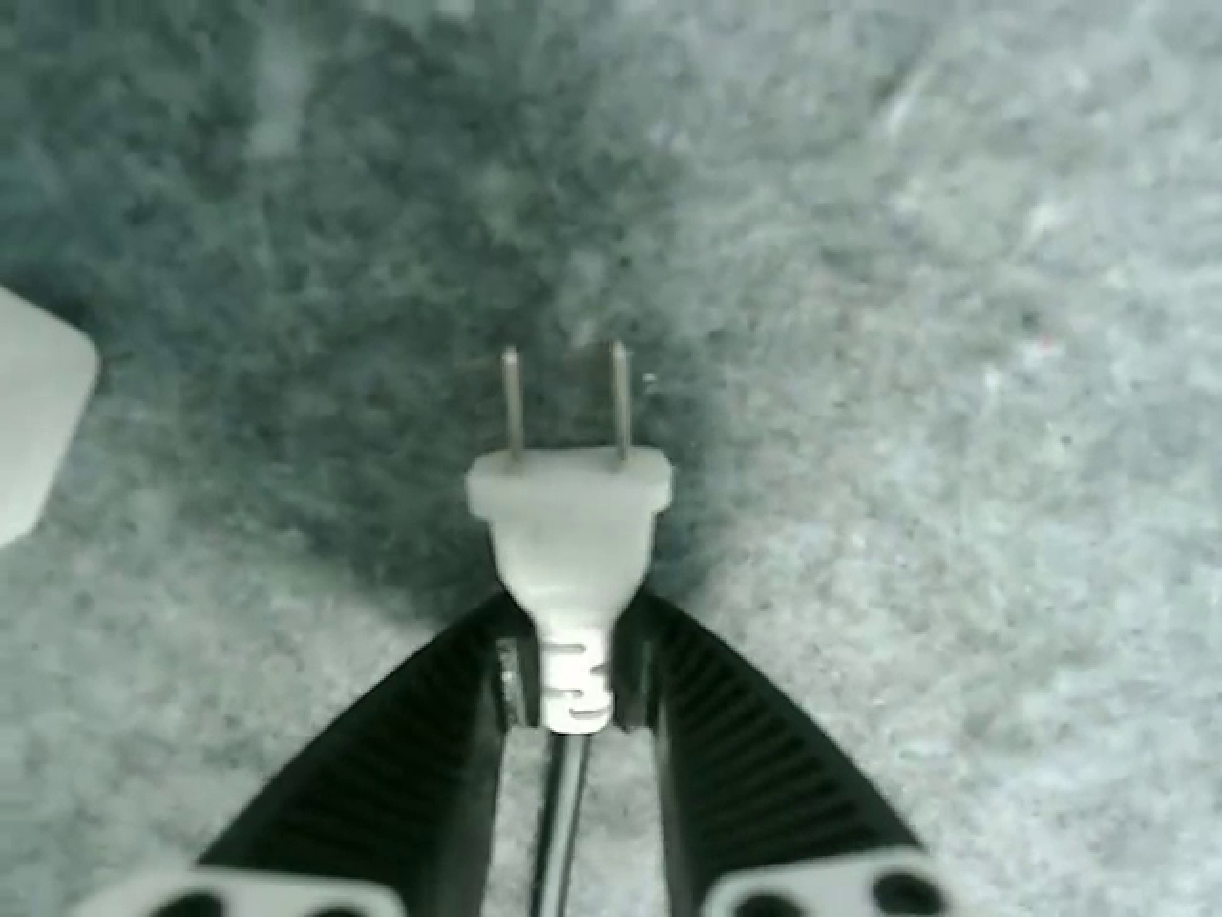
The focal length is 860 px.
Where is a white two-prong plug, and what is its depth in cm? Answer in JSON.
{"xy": [569, 516], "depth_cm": 10.0}
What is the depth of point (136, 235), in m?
0.099
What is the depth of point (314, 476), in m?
0.109
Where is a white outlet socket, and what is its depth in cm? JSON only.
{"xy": [29, 430], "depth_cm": 9.8}
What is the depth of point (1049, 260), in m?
0.103
